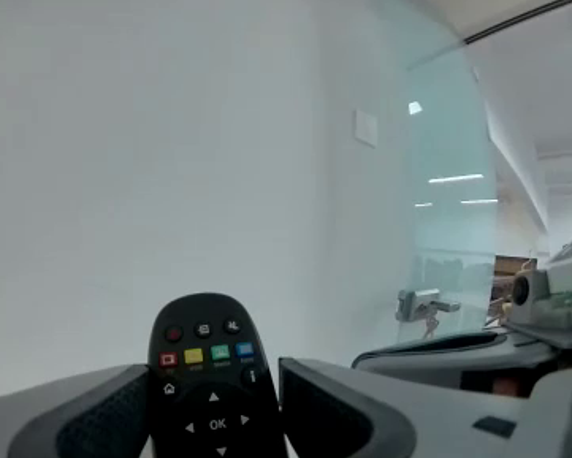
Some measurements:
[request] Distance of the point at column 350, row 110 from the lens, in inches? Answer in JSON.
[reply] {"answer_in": 24.6}
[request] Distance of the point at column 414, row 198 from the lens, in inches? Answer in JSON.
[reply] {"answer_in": 29.7}
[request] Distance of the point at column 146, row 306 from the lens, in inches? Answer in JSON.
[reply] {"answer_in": 14.1}
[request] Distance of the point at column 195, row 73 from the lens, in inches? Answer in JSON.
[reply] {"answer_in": 16.3}
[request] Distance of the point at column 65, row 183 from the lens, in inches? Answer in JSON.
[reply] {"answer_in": 11.3}
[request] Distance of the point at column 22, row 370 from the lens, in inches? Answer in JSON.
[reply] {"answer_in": 8.5}
